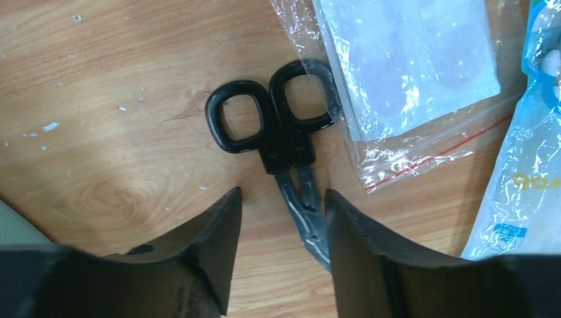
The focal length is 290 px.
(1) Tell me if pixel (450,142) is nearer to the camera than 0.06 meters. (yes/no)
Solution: no
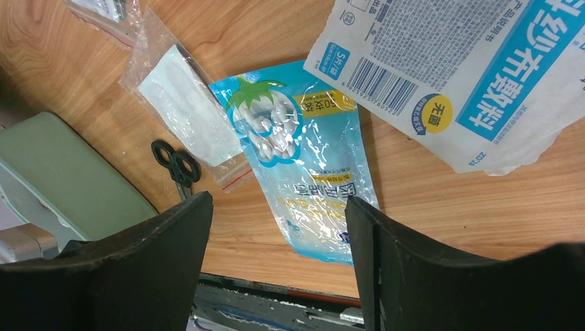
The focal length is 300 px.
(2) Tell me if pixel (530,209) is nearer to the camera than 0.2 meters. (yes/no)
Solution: yes
